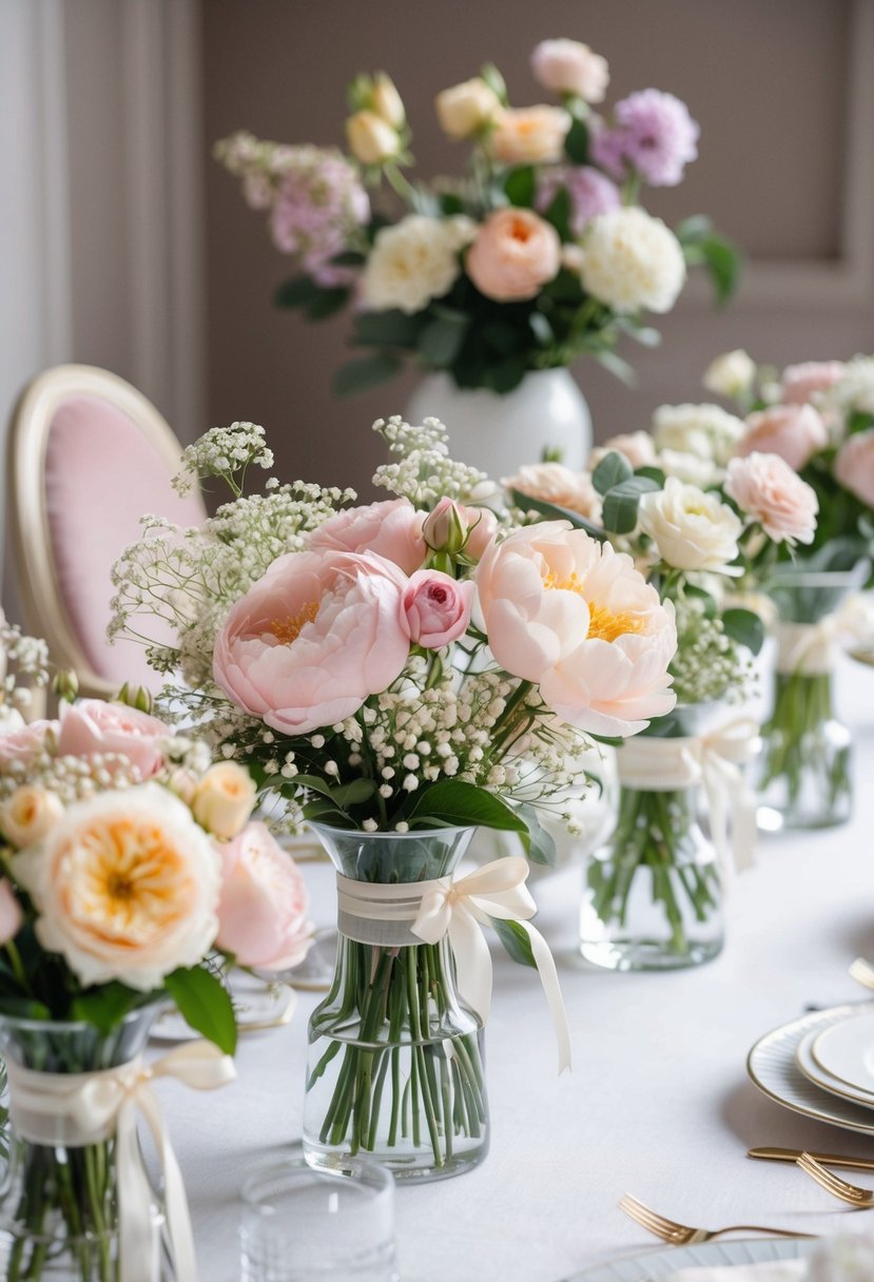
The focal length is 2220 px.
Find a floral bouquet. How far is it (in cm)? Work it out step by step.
Position in the image: (402, 741)
Edges: (375, 428), (452, 1172)
Apparent span = sqrt((452 - 375)^2 + (1172 - 428)^2) = 748 px
Actual span: about 37.2 cm
Distance = focal length * actual span / apparent span = 2220 * 37.2 / 748 = 110.4 cm
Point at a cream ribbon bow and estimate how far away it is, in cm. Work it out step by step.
Position in the image: (471, 943)
Edges: (451, 878), (569, 1066)
Apparent span = sqrt((569 - 451)^2 + (1066 - 878)^2) = 222 px
Actual span: about 11.2 cm
Distance = focal length * actual span / apparent span = 2220 * 11.2 / 222 = 112.0 cm
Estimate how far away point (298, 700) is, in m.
1.034
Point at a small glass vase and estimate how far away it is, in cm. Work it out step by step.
Position in the image: (393, 1027)
Edges: (388, 832), (399, 1179)
Apparent span = sqrt((399 - 388)^2 + (1179 - 832)^2) = 347 px
Actual span: about 17.4 cm
Distance = focal length * actual span / apparent span = 2220 * 17.4 / 347 = 111.3 cm
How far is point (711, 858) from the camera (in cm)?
143.2
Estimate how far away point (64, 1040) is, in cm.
95.2
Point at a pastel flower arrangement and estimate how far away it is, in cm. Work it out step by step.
Position in the image: (488, 225)
Edges: (273, 240), (707, 220)
Apparent span = sqrt((707 - 273)^2 + (240 - 220)^2) = 434 px
Actual span: about 49.4 cm
Distance = focal length * actual span / apparent span = 2220 * 49.4 / 434 = 252.7 cm
